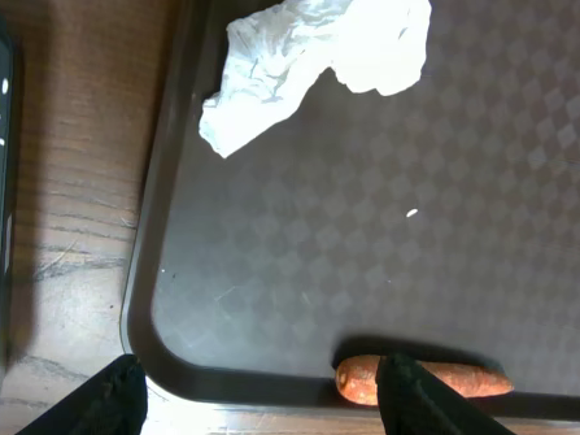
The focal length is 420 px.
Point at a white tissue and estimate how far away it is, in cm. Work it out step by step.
Position in the image: (349, 31)
Opposite edges: (218, 92), (429, 13)
Size in the image = √((429 - 218)² + (92 - 13)²) = 225 px
Physical size ≈ 9.7 cm
Depth = focal length × physical size / size in the image = 420 × 9.7 / 225 = 18.1 cm
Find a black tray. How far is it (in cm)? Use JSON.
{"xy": [291, 277], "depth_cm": 22.9}
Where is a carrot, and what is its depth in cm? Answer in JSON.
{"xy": [472, 381], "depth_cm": 25.3}
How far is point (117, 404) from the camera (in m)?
0.079
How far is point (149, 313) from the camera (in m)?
0.213
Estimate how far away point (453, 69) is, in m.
0.230
